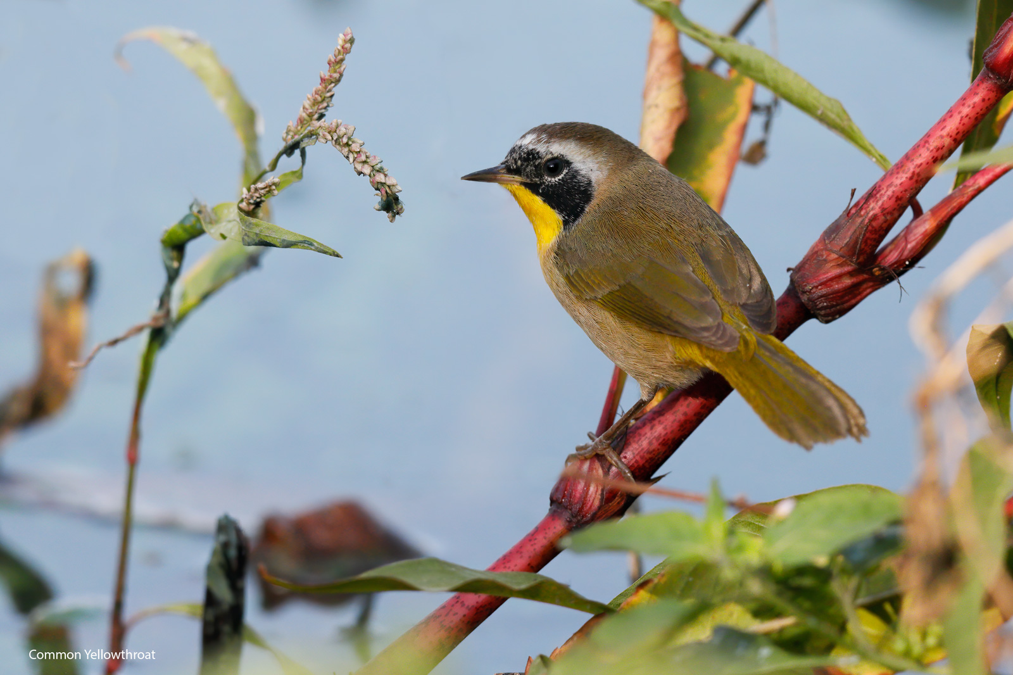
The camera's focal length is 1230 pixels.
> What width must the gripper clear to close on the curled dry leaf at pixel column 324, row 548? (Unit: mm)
29 mm.
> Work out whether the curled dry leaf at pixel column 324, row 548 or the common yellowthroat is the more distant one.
The curled dry leaf.
